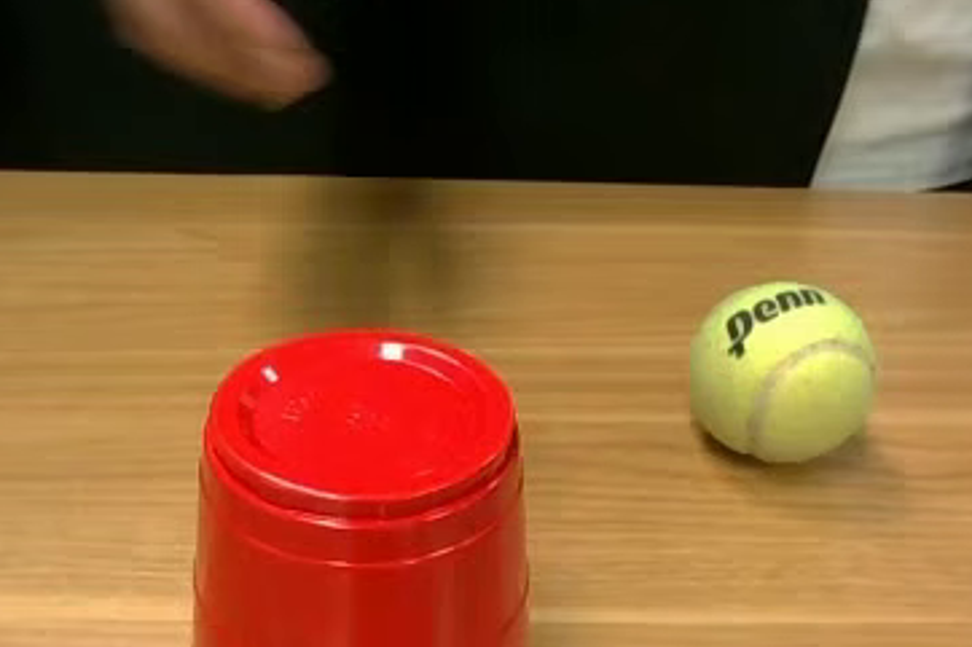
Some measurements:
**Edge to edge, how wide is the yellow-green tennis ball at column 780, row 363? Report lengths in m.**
Close to 0.061 meters.

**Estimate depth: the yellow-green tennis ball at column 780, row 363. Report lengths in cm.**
It's roughly 35.5 centimeters from the lens.

